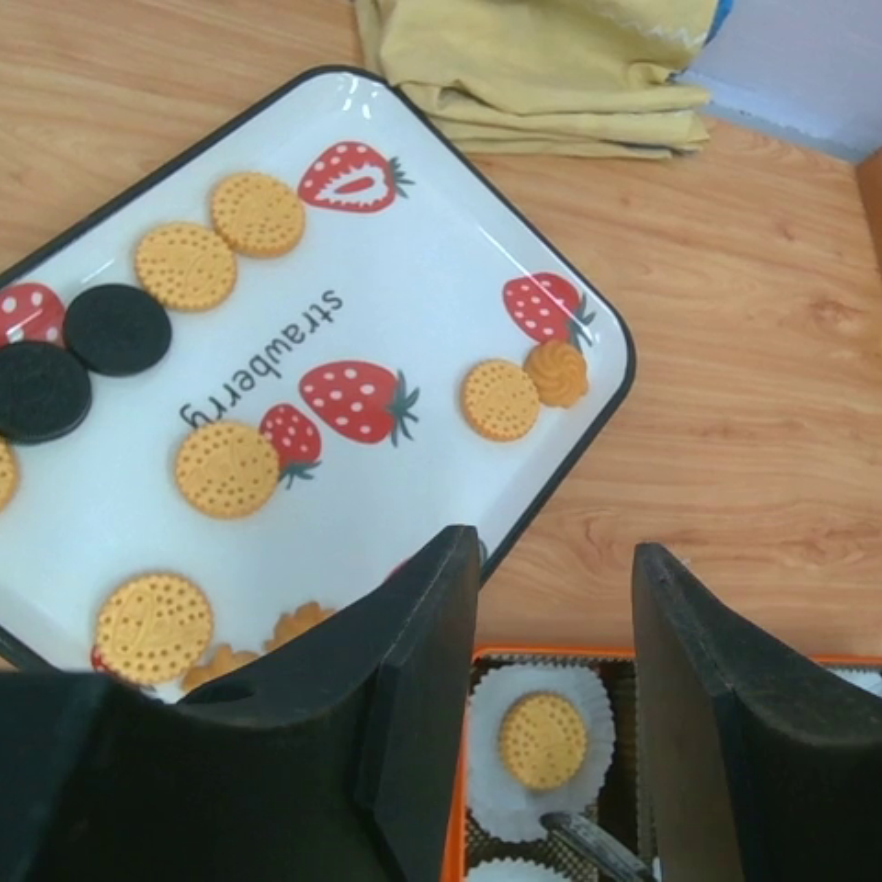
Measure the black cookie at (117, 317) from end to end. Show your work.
True size ≈ 4.5 cm
Endpoints: (117, 285), (117, 375)
Size in pixels = 375 - 285 = 90 px
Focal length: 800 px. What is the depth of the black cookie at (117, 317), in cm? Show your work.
Depth = focal length × true size / size in pixels = 800 × 4.5 / 90 = 40.0 cm
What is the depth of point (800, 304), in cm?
61.4
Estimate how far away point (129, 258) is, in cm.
39.3
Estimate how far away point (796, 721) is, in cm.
6.5
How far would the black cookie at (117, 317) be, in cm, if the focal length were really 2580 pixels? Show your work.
Depth = focal length × true size / size in pixels = 2580 × 4.5 / 90 = 129.0 cm
